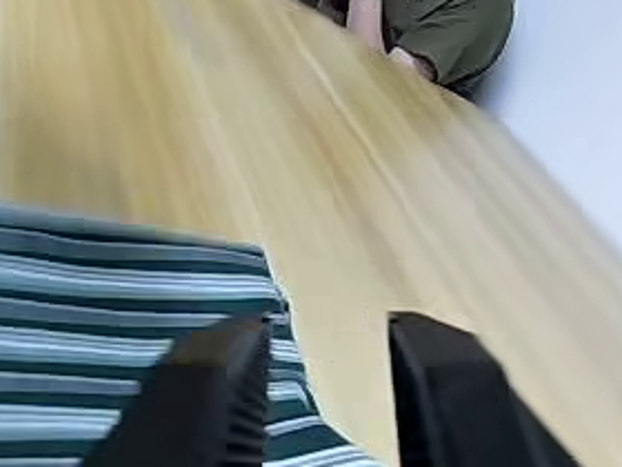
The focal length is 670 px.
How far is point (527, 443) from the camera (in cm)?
6.8
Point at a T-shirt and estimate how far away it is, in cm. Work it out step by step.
Location: (449, 7)
Endpoints: (384, 5), (506, 35)
Size in pixels = sqrt((506 - 384)**2 + (35 - 5)**2) = 126 px
Physical size ~ 22.4 cm
Distance = focal length * physical size / size in pixels = 670 * 22.4 / 126 = 119.1 cm
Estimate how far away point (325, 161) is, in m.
0.584
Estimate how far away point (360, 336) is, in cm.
40.3
